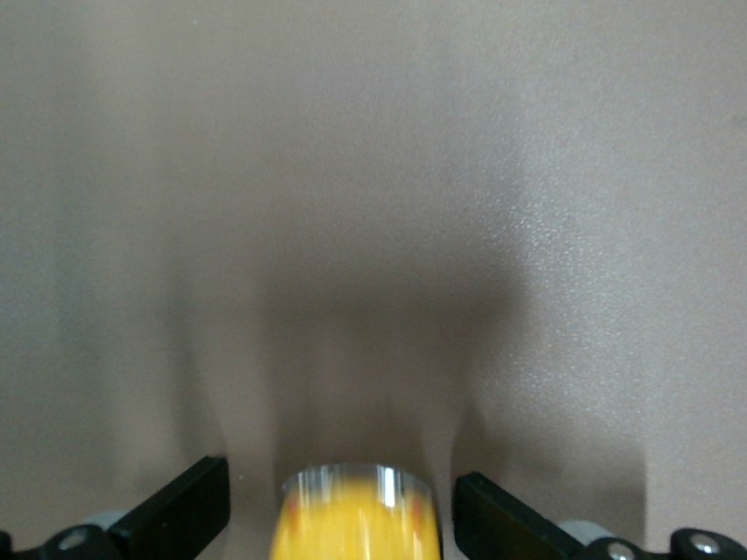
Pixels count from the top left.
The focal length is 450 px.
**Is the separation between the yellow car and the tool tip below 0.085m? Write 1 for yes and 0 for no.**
1

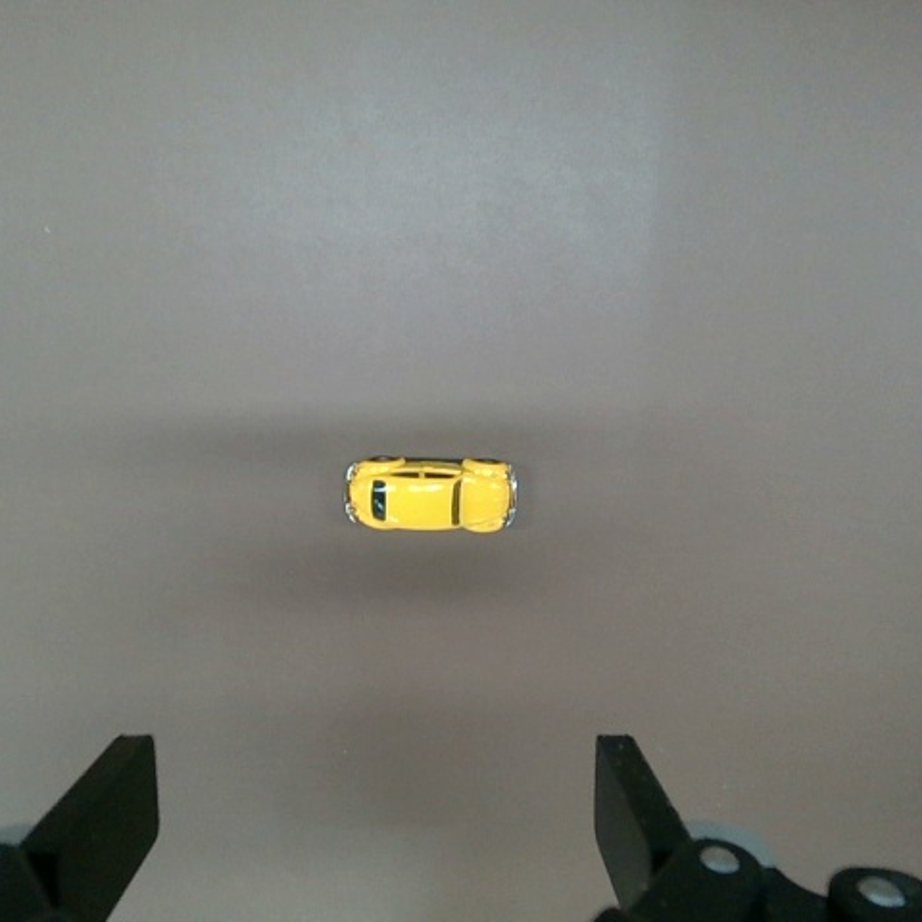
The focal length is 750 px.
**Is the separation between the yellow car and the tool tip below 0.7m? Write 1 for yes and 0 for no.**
1

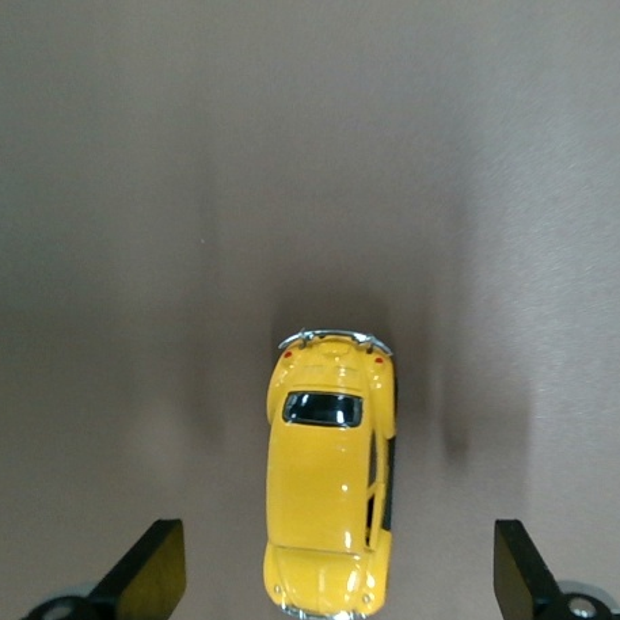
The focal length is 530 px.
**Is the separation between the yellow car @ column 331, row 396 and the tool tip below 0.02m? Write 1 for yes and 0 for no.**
0

